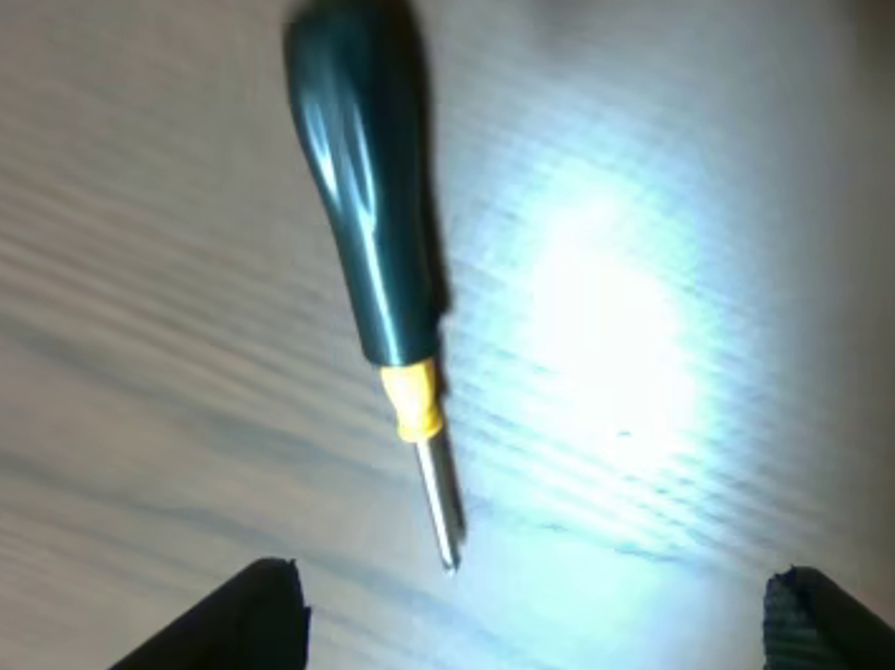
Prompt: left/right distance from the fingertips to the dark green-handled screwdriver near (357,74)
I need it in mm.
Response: Left by 31 millimetres.

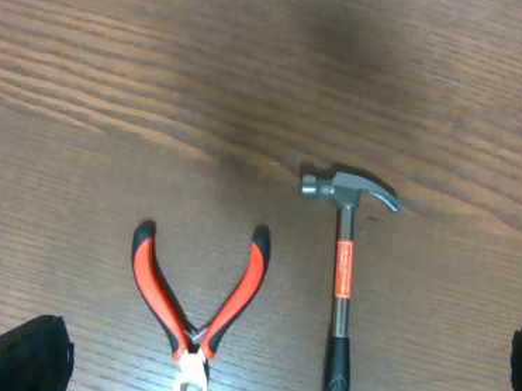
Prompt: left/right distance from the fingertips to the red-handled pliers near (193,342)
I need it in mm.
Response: Left by 61 millimetres.

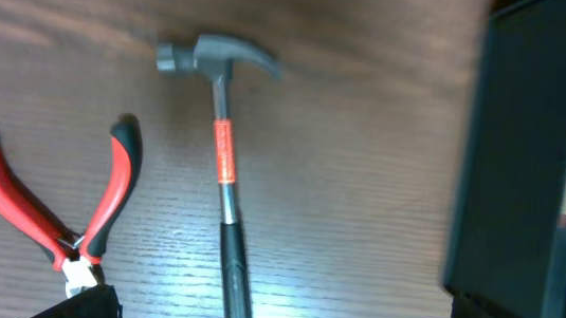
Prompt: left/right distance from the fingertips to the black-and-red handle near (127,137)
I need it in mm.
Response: Left by 87 millimetres.

